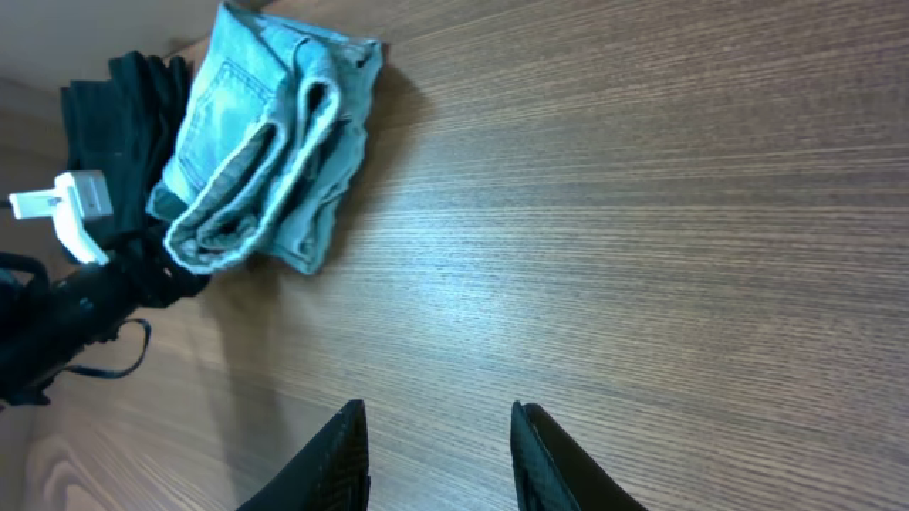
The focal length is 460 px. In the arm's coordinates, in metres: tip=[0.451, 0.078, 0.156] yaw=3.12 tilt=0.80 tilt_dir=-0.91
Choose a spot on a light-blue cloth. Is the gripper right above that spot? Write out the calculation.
Light-blue cloth: at (266, 161)
Going straight down, the gripper lands at: (631, 368)
Offset right in the image ≈ -0.237 m
Offset up in the image ≈ 0.141 m
Image right, in the arm's axes = (cos(yaw), sin(yaw)) = (cos(3.12), sin(3.12)) = (-1.000, 0.022)
Image up, in the arm's axes = (-sin(yaw), cos(yaw)) = (-0.022, -1.000)
Move = offset right · image right + offset up · image up = -0.237 · (-1.000, 0.022) + 0.141 · (-0.022, -1.000) = (0.234, -0.146) m
New position = tip + move = (0.451, 0.078) + (0.234, -0.146) = (0.685, -0.068) m
Length of the move = √(0.234² + (-0.146)²) = 0.276 m
Lined up (within 0.02 m)? 0.276 ≥ 0.02, so no
